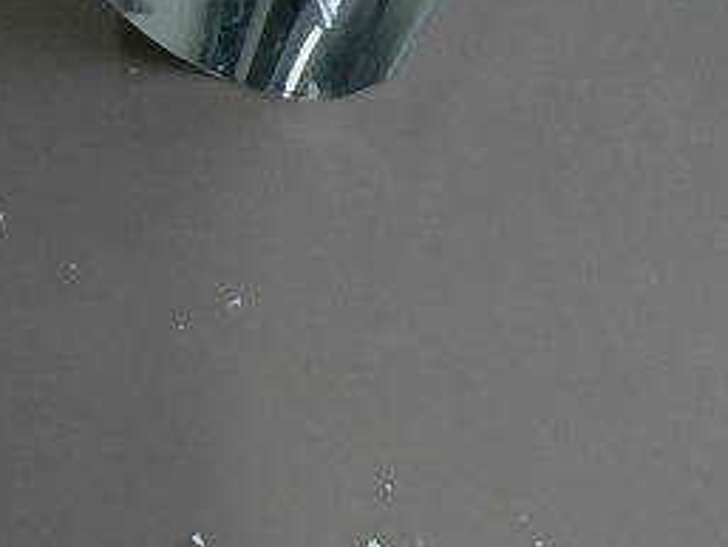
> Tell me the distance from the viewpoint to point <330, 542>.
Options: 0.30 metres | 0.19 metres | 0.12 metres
0.30 metres
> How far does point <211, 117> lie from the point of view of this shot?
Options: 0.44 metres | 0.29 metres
0.29 metres
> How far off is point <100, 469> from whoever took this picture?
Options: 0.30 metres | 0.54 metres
0.30 metres
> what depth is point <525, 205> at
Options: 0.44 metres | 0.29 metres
0.29 metres
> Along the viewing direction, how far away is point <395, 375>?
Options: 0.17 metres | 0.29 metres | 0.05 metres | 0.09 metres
0.29 metres
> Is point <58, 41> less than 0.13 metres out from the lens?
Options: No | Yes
No
